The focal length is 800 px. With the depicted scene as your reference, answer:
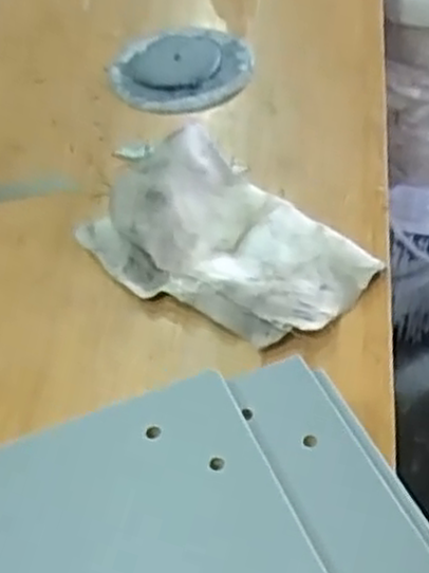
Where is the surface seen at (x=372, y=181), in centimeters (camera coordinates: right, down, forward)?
(11.1, -7.0, 57.9)

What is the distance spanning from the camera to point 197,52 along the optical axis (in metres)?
0.697

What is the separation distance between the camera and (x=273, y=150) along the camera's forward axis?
2.014 feet

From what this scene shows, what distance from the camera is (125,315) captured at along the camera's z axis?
50.5 cm

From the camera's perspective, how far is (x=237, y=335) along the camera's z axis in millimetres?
487

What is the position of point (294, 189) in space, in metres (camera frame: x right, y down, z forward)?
(0.057, -0.065, 0.584)

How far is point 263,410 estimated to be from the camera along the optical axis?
28.3 cm

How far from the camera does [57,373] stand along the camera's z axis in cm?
47.2

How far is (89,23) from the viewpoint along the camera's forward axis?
0.757m

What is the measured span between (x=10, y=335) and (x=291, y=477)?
284mm

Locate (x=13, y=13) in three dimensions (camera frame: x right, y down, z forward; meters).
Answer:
(-0.178, -0.235, 0.781)

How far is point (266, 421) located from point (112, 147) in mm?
398

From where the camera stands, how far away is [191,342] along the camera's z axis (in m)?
0.487

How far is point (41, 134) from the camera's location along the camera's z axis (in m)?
0.649

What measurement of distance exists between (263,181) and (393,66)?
22.71 inches

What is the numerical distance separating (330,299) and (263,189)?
116 millimetres

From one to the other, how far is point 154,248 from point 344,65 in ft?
0.827

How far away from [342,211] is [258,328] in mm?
127
